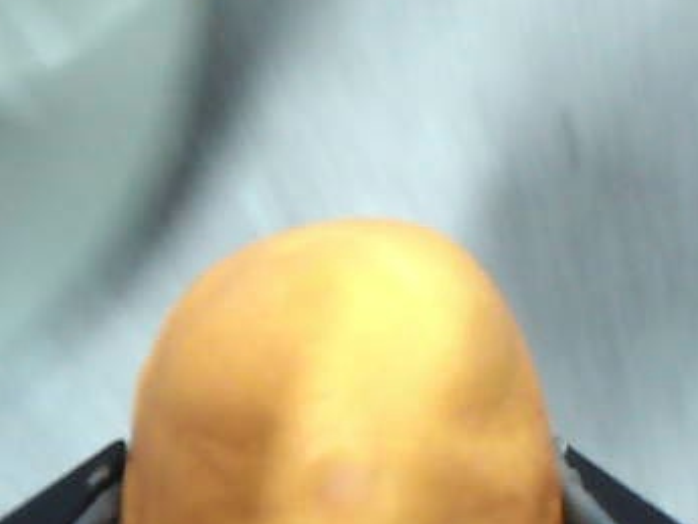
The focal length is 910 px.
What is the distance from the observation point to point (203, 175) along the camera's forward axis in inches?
10.63

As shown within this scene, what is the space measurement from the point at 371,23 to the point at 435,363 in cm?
18.5

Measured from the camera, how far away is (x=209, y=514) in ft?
0.303

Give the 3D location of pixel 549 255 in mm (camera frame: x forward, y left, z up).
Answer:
(250, -55, 2)

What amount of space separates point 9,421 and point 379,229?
0.198 m

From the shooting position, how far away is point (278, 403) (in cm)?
9.3

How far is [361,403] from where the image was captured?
93 millimetres

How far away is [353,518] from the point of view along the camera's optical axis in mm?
88

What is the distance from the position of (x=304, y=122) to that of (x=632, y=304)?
0.344 ft

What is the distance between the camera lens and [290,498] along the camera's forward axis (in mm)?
88

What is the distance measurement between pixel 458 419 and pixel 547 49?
18.1 centimetres

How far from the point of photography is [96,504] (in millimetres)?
107

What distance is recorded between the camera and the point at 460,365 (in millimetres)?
101

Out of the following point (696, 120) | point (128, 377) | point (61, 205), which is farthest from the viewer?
point (128, 377)

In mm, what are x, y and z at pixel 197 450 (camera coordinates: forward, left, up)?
(96, 16, -20)

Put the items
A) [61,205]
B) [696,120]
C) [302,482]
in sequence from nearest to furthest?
[302,482] → [61,205] → [696,120]

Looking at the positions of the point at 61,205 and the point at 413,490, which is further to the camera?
the point at 61,205

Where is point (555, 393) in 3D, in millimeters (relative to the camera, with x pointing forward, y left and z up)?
(246, -56, -36)

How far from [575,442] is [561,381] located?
0.054ft

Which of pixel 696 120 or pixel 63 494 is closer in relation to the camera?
pixel 63 494

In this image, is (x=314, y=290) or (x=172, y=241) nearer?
(x=314, y=290)

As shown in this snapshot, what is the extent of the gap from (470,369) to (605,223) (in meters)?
0.158

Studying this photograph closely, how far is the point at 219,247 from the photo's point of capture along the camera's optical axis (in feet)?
0.877
